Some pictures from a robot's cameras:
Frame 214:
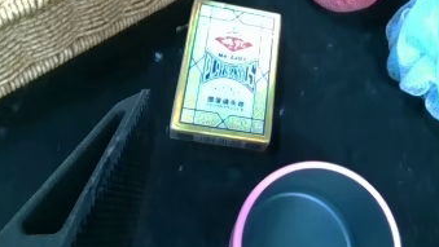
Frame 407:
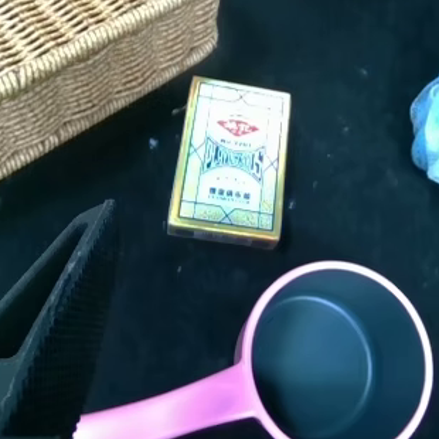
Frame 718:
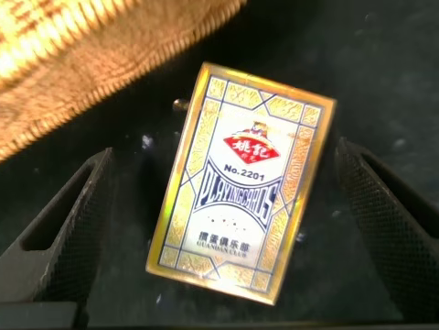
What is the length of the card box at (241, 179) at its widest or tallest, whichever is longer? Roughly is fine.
92 mm

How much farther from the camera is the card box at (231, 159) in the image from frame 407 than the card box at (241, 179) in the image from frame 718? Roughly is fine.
132 mm

